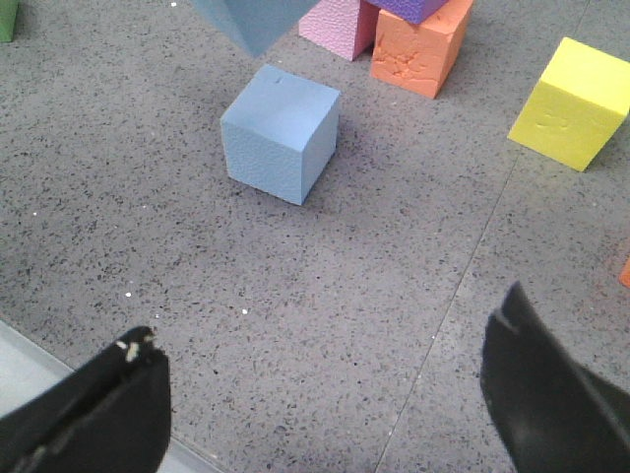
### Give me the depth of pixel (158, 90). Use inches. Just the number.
15.9

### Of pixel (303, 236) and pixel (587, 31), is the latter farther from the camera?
yes

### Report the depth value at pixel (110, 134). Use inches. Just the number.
14.8

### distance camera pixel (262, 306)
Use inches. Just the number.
12.0

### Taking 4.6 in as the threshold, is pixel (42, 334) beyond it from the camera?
yes

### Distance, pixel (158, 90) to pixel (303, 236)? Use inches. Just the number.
7.3

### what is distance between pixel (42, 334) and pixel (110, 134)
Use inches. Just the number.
6.3

